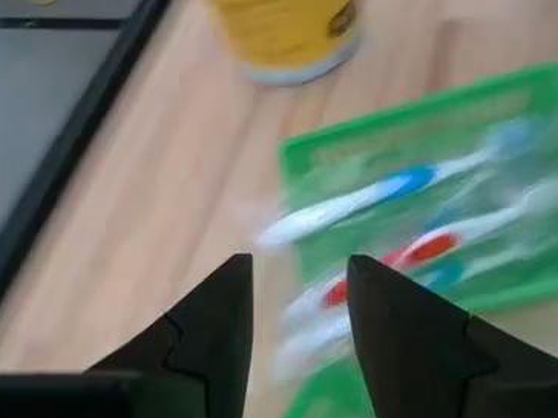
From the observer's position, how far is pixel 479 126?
0.26 metres

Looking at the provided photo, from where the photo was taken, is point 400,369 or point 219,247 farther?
point 219,247

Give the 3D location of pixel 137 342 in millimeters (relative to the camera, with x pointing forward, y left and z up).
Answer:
(68, 19, -18)

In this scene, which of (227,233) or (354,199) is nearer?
(354,199)

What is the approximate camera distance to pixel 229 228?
322 mm

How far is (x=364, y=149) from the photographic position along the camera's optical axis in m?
0.27

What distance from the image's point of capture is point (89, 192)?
371mm

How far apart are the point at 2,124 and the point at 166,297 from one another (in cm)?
181.5

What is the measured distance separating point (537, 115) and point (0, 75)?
218.3 centimetres

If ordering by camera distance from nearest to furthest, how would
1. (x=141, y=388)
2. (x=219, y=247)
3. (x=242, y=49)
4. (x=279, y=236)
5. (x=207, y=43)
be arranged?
(x=141, y=388) → (x=279, y=236) → (x=219, y=247) → (x=242, y=49) → (x=207, y=43)

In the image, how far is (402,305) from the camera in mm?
80

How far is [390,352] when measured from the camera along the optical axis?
82 mm

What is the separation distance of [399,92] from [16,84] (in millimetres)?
1965

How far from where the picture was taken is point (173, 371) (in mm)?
60

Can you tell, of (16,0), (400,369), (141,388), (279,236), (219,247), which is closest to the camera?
(141,388)

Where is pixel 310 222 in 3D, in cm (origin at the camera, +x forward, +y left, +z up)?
(23.5, -1.4, -0.6)

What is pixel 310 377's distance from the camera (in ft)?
0.66

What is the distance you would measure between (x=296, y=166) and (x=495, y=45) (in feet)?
0.58

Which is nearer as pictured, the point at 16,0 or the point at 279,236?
the point at 279,236

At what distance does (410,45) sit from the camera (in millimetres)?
357

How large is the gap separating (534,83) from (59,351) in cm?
31.5

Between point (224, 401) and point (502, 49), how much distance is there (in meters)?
0.33

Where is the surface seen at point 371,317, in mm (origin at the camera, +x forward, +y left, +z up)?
(89, -16, -19)
